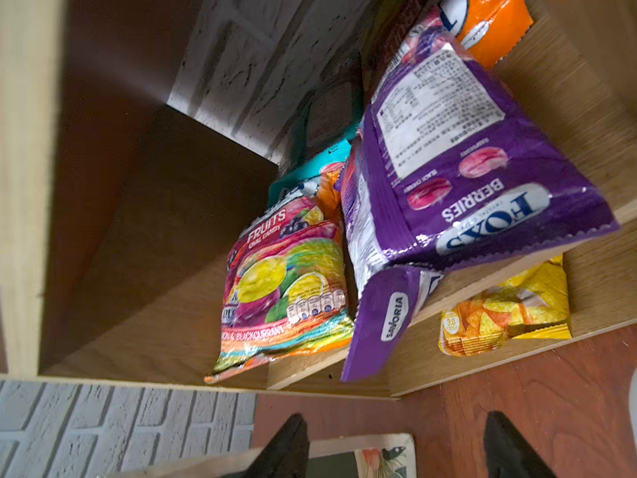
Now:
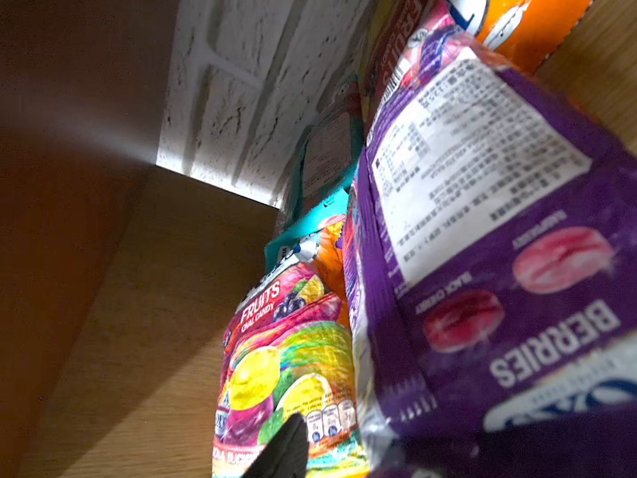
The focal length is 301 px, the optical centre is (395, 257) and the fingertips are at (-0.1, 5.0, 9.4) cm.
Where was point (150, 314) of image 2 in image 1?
[163, 230]
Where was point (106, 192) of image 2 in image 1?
[128, 122]
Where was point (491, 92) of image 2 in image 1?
[459, 72]
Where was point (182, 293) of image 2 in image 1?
[189, 218]
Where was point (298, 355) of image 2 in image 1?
[302, 260]
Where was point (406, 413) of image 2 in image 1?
[394, 244]
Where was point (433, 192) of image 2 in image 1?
[419, 127]
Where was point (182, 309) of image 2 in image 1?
[190, 231]
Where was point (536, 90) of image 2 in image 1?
[484, 75]
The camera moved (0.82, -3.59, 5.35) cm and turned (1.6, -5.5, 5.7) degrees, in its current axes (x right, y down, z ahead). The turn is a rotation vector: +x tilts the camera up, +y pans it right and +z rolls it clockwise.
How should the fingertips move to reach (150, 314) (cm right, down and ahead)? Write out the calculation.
Match in image 1: (163, 230)
Lens distortion: small
With the camera's turn undone = (163, 230) rotated by (-1.6, 5.5, -5.7) degrees = (205, 260)
Disparity in x = 205 - 150 = 55 px
Pixels from centre = 205 - 395 = -190 px
Depth = (focal length * move right - pixels from centre * move ahead) / disparity = (301 * 0.82 - (-190) * 5.35) / 55 = (246.82 - (-1016.5)) / 55 = 1263.32 / 55 = 23.0 cm
Right of the camera ~ -18.7 cm
Down from the camera ~ 4.1 cm
From the fingertips = (right, down, depth) - fingertips = (-18.7, 4.1, 23.0) - (-0.1, 5.0, 9.4) = (-18.6, -0.9, 13.6) cm
Between the fingers? no
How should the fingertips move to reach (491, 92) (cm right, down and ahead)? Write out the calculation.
Match in image 1: (459, 72)
Lens distortion: small, but non-square pixels can throw off triangulation
Depth by eye ~ 8.3 cm
Right of the camera ~ 2.7 cm
Down from the camera ~ -4.3 cm
From the fingertips = (right, down, depth) - fingertips = (2.7, -4.3, 8.3) - (-0.1, 5.0, 9.4) = (2.8, -9.3, -1.1) cm
Between the fingers? no
